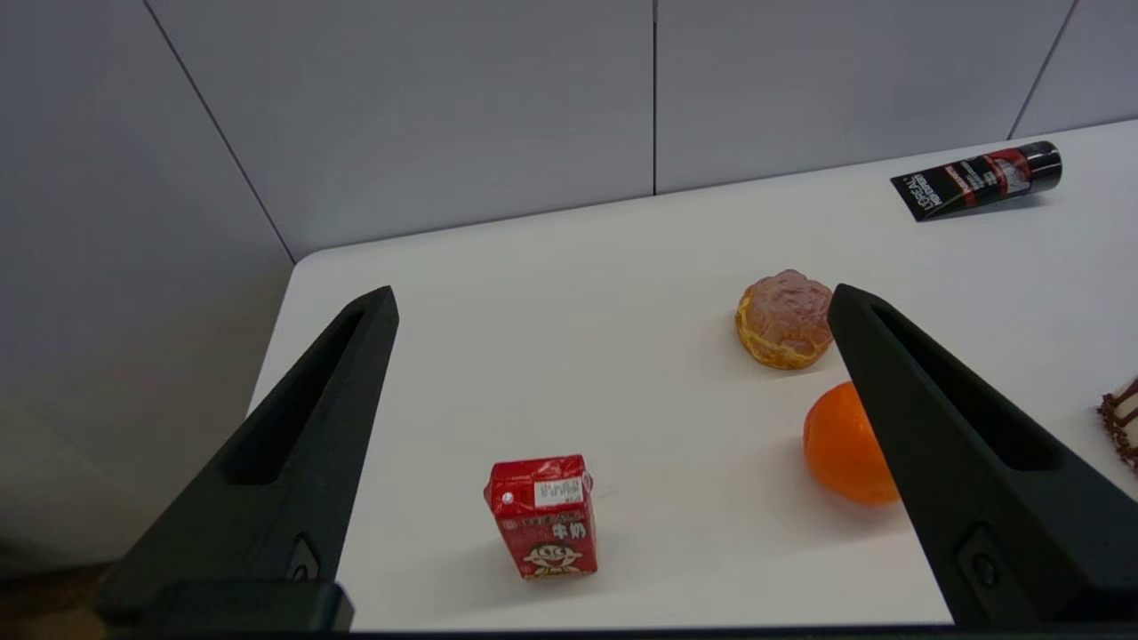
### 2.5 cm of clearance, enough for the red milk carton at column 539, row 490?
no

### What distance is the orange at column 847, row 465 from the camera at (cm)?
33.2 cm.

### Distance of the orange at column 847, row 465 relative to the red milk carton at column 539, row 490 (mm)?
My estimate is 180 mm.

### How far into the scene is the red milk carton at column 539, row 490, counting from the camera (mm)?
That's 300 mm.

